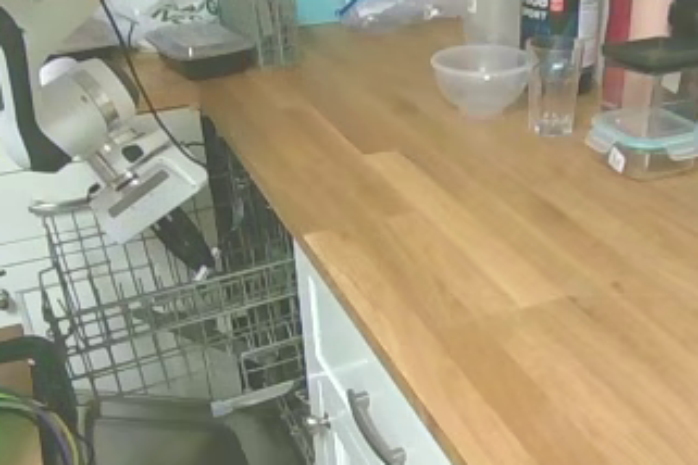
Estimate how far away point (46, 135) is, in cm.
105.8
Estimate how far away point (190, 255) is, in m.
1.264
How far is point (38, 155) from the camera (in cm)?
105.8
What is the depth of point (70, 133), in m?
1.080
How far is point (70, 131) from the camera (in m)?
1.079
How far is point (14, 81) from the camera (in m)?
0.976
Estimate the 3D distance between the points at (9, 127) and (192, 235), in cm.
29.9
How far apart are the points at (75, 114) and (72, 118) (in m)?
0.006
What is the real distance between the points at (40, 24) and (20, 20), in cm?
2.0
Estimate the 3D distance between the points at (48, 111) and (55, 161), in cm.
6.3
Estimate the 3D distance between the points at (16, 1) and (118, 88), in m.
0.209
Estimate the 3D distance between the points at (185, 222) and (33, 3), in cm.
40.9
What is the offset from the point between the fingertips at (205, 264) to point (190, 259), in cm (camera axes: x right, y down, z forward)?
-1.9, -0.7, -1.1
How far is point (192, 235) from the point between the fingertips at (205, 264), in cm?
4.8
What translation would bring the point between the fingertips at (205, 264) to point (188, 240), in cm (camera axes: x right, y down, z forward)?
-1.8, -3.5, -2.8
